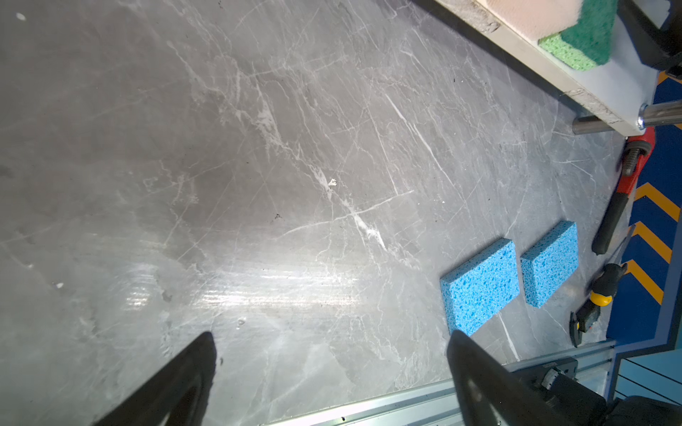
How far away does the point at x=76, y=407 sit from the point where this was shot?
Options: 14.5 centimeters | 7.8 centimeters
14.5 centimeters

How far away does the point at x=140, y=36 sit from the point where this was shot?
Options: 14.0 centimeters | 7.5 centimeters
14.0 centimeters

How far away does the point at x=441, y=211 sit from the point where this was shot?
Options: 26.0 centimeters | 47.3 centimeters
26.0 centimeters

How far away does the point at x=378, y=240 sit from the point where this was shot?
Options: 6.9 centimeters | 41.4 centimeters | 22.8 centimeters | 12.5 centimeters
22.8 centimeters

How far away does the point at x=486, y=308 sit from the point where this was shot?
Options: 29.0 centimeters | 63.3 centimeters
29.0 centimeters

